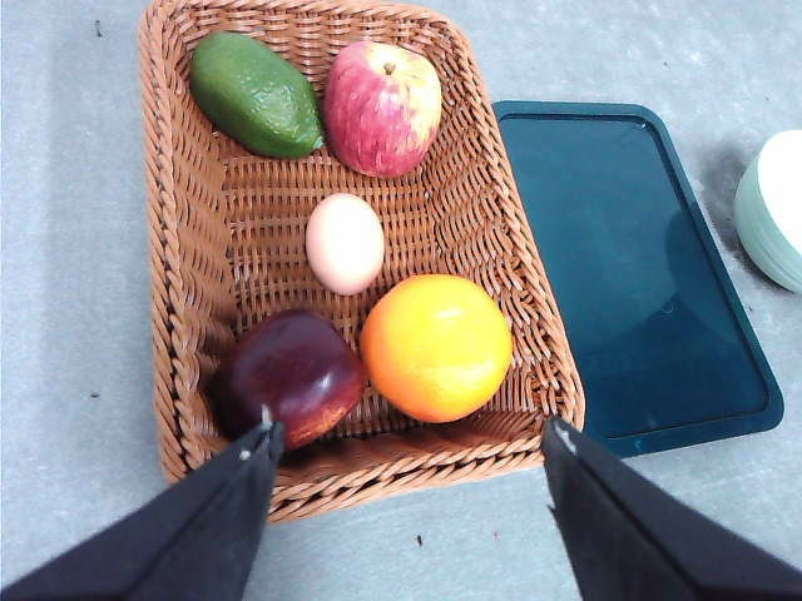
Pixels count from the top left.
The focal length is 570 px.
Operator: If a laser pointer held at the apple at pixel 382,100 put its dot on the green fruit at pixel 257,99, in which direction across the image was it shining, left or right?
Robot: left
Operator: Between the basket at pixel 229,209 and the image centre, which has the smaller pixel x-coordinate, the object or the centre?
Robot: the object
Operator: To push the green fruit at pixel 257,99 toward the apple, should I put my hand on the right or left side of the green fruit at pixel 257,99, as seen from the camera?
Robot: left
